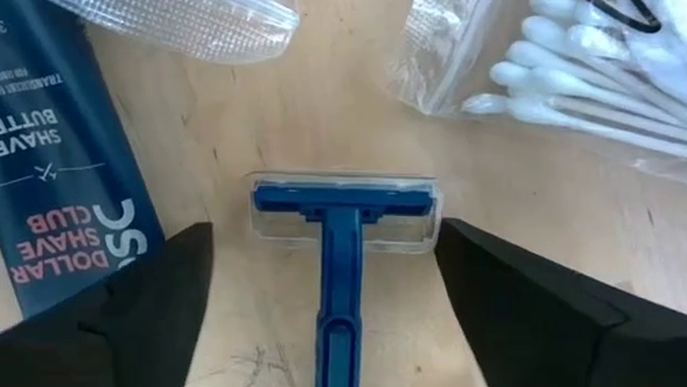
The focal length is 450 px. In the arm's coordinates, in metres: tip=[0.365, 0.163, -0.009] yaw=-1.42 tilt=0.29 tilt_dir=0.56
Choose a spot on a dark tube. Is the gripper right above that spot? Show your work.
Dark tube: at (51, 186)
Spot straight below the gripper: (337, 246)
Error right in the image ≈ -0.064 m
Error up in the image ≈ 0.015 m
Image right, in the arm's axes = (cos(yaw), sin(yaw)) = (cos(-1.42), sin(-1.42)) = (0.150, -0.989)
Image up, in the arm's axes = (-sin(yaw), cos(yaw)) = (0.989, 0.150)
Move = error right × image right + error up × image up = -0.064 × (0.150, -0.989) + 0.015 × (0.989, 0.150) = (0.005, 0.066) m
Target = tip + move = (0.365, 0.163) + (0.005, 0.066) = (0.370, 0.229) m
Distance to move = √(0.005² + 0.066²) = 0.066 m
Lined up (within 0.02 m)? 0.066 ≥ 0.02, so no
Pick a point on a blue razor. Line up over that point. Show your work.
Blue razor: at (336, 267)
Spot straight below the gripper: (337, 246)
Error right in the image ≈ 0.000 m
Error up in the image ≈ -0.001 m
Image right, in the arm's axes = (cos(yaw), sin(yaw)) = (cos(-1.42), sin(-1.42)) = (0.150, -0.989)
Image up, in the arm's axes = (-sin(yaw), cos(yaw)) = (0.989, 0.150)
Move = error right × image right + error up × image up = 0.000 × (0.150, -0.989) + (-0.001) × (0.989, 0.150) = (-0.001, 0.000) m
Target = tip + move = (0.365, 0.163) + (-0.001, 0.000) = (0.364, 0.163) m
Distance to move = √((-0.001)² + 0.000²) = 0.001 m
Lined up before the move (within 0.02 m)? 0.001 < 0.02, so yes
